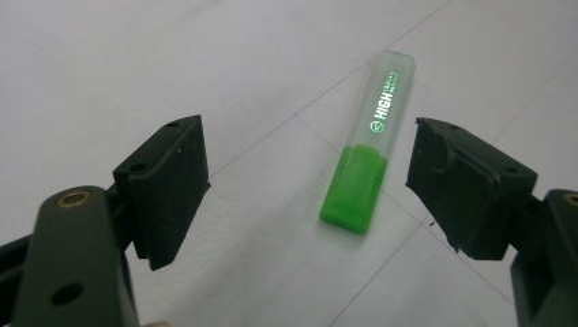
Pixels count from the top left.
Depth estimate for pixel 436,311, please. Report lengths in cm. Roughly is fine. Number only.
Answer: 13
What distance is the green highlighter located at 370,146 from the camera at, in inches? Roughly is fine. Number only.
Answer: 6
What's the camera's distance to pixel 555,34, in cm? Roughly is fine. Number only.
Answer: 22
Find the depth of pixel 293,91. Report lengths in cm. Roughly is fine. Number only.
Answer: 19
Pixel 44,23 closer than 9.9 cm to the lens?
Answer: No.
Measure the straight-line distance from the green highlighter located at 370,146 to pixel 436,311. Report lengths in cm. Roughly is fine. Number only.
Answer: 8
